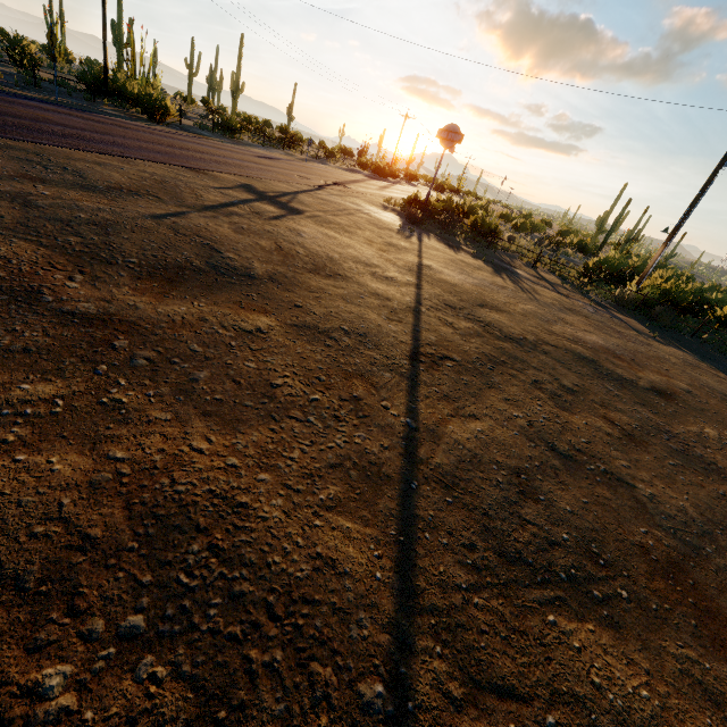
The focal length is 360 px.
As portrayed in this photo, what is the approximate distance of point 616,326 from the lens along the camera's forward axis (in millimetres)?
12703

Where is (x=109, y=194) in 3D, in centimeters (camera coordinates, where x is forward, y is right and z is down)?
(711, -497, -330)

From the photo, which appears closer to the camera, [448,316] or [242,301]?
[242,301]

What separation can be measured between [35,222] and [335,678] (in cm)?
666

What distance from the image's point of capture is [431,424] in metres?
4.34

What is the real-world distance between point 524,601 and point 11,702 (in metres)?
3.04

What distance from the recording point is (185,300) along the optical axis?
196 inches

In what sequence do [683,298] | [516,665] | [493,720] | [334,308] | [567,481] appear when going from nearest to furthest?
[493,720], [516,665], [567,481], [334,308], [683,298]

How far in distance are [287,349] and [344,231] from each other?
302 inches

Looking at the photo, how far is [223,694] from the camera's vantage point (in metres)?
1.84

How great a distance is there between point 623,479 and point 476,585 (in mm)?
3039

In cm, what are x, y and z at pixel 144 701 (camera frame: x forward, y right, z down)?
(173, -104, 161)

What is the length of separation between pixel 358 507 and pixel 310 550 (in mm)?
591

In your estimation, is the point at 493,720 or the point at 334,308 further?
the point at 334,308

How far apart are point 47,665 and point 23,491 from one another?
107 centimetres

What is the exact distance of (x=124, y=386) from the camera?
11.0 feet

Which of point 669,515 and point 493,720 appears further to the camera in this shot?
point 669,515

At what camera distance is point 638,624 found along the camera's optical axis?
2.96 metres

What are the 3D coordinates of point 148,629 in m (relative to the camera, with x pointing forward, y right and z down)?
(1.96, -1.16, 1.43)

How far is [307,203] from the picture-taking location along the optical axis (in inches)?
521

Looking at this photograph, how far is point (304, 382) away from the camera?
14.0 ft

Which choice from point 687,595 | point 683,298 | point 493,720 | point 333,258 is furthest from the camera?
point 683,298

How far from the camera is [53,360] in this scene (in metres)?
3.32
